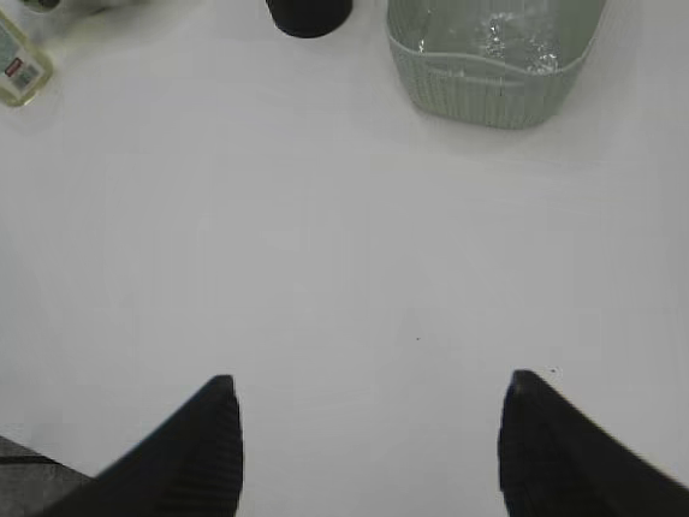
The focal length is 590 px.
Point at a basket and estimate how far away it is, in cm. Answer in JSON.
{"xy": [491, 97], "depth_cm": 43.9}
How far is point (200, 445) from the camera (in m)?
0.093
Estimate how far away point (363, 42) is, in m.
0.544
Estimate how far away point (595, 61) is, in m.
0.508
